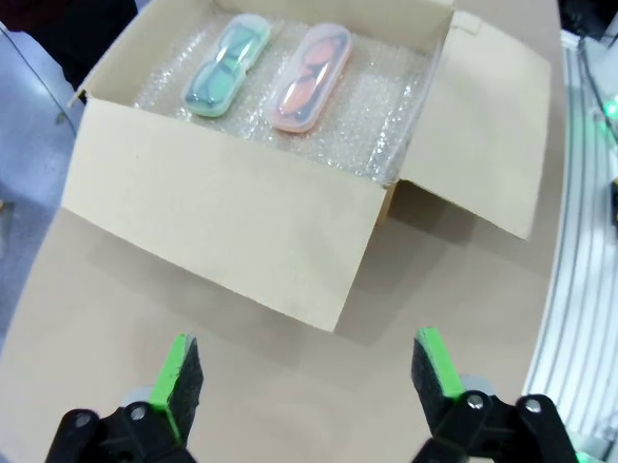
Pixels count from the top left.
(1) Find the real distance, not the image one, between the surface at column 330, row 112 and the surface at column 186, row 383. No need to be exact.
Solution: about 15 in
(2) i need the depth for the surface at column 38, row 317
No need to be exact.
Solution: about 15 in
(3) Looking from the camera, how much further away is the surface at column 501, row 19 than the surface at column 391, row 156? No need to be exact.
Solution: about 3 in
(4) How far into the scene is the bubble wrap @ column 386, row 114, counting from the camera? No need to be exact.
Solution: about 17 in
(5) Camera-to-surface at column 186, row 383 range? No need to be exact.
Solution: about 5 in
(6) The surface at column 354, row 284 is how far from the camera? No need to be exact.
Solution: about 15 in
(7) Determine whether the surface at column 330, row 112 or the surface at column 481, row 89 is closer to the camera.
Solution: the surface at column 481, row 89
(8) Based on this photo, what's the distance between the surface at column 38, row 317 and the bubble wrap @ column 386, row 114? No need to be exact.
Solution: about 20 in
